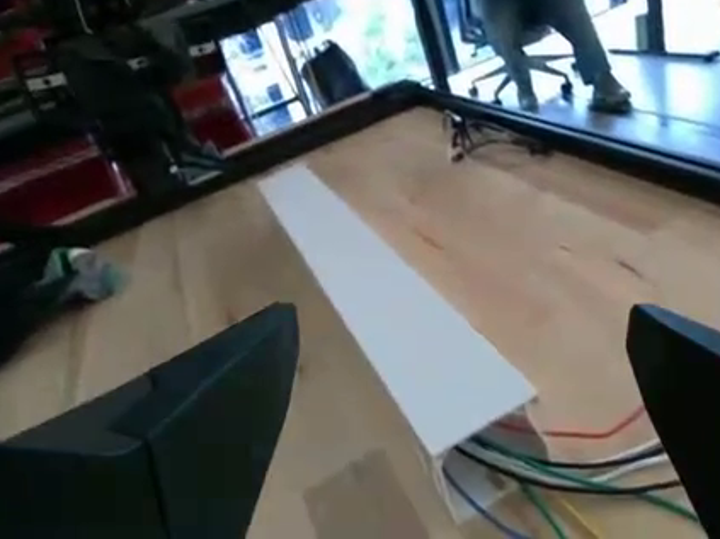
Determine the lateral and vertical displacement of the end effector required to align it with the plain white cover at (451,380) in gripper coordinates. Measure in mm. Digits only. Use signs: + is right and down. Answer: 5, 89
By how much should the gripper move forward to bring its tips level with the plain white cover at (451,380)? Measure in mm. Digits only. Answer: 110
